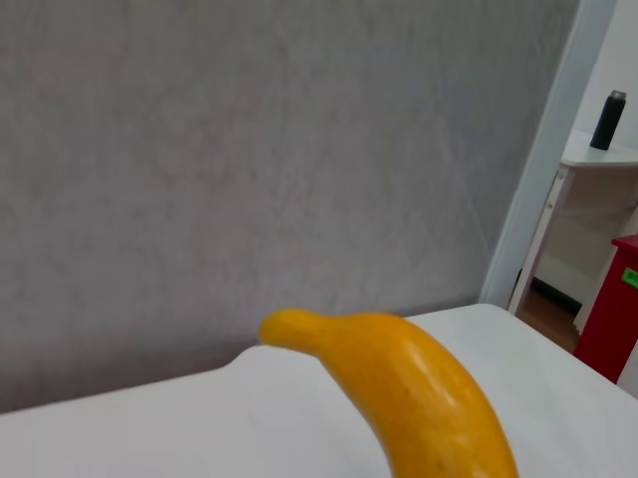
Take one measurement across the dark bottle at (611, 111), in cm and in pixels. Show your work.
Real span ~ 20.3 cm
Opposite edges: (598, 148), (619, 91)
Span in pixels = sqrt((619 - 598)**2 + (148 - 91)**2) = 61 px
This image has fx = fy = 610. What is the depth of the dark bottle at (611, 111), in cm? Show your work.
Depth = focal length * real span / span in pixels = 610 * 20.3 / 61 = 203.0 cm
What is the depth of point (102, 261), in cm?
53.2
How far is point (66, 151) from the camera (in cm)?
47.4
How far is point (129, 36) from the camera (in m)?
0.460
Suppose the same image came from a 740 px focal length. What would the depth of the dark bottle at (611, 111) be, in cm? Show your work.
Depth = focal length * real span / span in pixels = 740 * 20.3 / 61 = 246.3 cm
